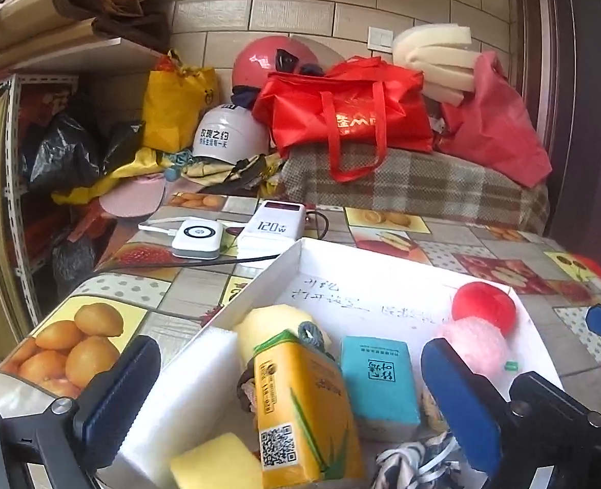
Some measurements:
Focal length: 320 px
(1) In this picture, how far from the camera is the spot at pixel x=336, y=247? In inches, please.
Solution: approximately 12.9 inches
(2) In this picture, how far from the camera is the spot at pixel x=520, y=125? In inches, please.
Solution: approximately 24.3 inches
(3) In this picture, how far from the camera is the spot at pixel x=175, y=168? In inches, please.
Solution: approximately 28.2 inches
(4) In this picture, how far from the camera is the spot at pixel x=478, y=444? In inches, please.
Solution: approximately 2.4 inches
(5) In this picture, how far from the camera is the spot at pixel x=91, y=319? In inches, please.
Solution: approximately 8.7 inches
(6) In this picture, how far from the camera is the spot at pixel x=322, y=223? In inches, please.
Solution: approximately 20.4 inches
